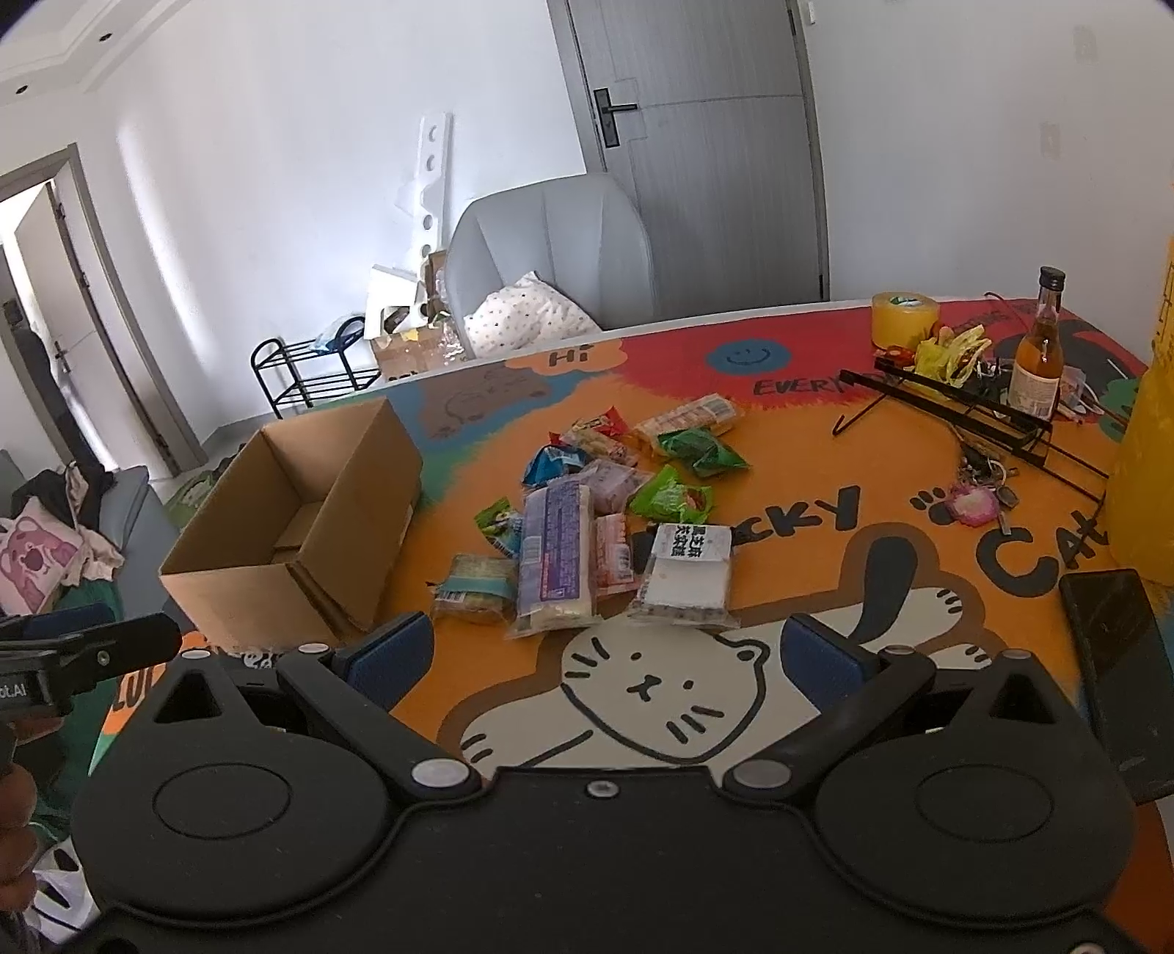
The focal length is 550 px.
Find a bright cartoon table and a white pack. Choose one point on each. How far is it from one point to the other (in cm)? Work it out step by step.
Bright cartoon table: pixel (808, 588), depth ≈ 33.4 cm
White pack: pixel (690, 577), depth ≈ 33.2 cm
Difference in the image plane ≈ 8.0 cm
Depth difference = 33.4 − 33.2 = 0.2 cm
Straight-line distance = √(difference in the image plane² + depth difference²) = √(8.0² + 0.2²) = 8.0 cm
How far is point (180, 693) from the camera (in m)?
0.064
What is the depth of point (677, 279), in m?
2.096
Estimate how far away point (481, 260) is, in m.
1.173
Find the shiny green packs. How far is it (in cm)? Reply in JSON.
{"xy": [672, 496], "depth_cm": 39.5}
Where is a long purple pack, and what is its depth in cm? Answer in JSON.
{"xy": [555, 547], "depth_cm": 36.2}
